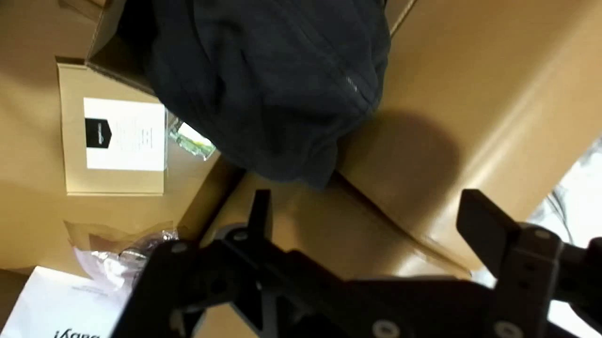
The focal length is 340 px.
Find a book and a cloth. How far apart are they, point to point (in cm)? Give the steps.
Book: at (113, 181), depth: about 63.8 cm
Cloth: at (267, 85), depth: about 40.9 cm
Gap in the image plane: about 33.3 cm
Depth gap = 63.8 - 40.9 = 22.9 cm
Straight-line distance = sqrt(gap in the image plane^2 + depth gap^2) = sqrt(33.3^2 + 22.9^2) = 40.4 cm
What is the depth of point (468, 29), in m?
0.414
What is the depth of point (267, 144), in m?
0.437
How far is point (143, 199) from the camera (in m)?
0.715
